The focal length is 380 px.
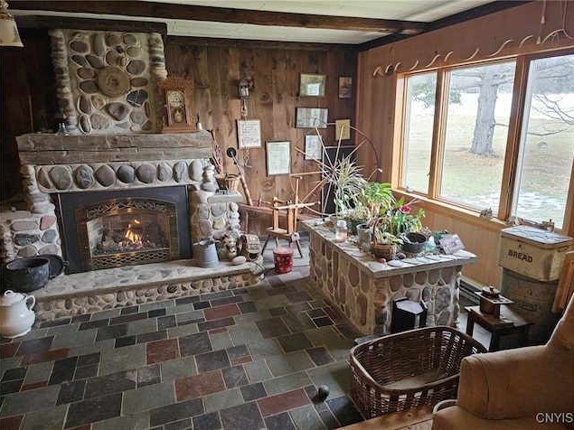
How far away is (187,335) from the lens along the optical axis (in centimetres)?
291

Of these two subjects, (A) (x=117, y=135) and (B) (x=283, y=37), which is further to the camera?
(B) (x=283, y=37)

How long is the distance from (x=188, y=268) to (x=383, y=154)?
2.88 meters

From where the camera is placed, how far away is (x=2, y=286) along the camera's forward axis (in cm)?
325

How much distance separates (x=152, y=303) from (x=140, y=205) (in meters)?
0.96

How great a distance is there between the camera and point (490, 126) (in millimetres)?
3524

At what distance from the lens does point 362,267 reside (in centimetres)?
270

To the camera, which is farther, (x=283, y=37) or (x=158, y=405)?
(x=283, y=37)

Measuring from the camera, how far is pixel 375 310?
270 centimetres

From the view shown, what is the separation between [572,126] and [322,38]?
2898mm

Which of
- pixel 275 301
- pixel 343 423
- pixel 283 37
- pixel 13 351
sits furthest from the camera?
pixel 283 37

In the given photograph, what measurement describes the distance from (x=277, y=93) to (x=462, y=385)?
4.14 metres

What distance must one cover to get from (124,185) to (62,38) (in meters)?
1.40

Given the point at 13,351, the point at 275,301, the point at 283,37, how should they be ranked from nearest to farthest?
the point at 13,351 → the point at 275,301 → the point at 283,37

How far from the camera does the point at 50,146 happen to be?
330 centimetres

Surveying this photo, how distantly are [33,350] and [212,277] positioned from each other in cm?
147

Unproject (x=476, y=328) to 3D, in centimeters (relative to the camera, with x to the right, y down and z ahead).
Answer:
(147, 88, 295)

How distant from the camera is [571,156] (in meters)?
2.81

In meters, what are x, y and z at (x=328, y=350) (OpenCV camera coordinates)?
(0.29, 0.96, 2.69)

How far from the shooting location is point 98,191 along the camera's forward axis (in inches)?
139

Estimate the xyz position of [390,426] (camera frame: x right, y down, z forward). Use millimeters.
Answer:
(523, 1067, 1908)

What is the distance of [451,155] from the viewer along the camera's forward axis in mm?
4014

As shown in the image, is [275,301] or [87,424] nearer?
[87,424]
